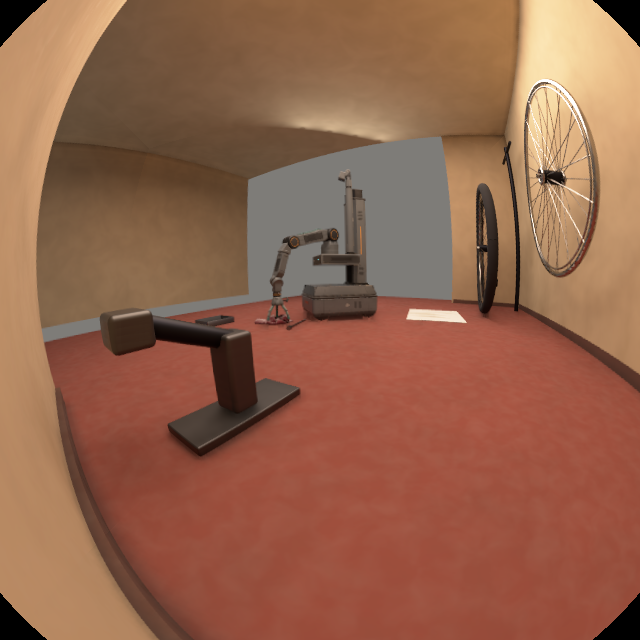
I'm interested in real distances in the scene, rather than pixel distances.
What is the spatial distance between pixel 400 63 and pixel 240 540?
9.667 feet

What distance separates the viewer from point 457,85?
4.822ft

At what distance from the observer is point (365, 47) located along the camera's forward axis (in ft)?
3.928

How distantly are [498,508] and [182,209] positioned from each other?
14.395 feet

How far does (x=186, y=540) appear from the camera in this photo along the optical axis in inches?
8.88

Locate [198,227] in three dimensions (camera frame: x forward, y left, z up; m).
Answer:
(3.612, 1.977, 1.505)

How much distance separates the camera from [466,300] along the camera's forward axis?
2.871 m

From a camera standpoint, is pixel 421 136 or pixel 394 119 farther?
pixel 421 136

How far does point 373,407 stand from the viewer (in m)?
0.635

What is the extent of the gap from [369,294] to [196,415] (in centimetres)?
162.3

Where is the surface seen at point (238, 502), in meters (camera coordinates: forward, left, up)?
(0.320, 0.131, -0.294)

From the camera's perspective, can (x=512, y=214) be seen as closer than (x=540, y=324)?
No

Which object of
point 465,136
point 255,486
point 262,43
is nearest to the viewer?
point 255,486

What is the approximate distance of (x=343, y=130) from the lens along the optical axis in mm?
2731

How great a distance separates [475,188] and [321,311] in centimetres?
265.0

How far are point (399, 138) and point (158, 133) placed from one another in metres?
3.277

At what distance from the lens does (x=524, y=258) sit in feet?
7.205

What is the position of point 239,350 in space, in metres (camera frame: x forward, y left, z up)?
(0.546, 0.180, -0.068)

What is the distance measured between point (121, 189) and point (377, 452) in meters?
3.959

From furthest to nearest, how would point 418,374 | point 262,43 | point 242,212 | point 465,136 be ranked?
point 242,212, point 465,136, point 262,43, point 418,374

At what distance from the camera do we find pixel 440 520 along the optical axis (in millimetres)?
264

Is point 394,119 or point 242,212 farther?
point 242,212

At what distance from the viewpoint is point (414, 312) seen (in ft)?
6.988
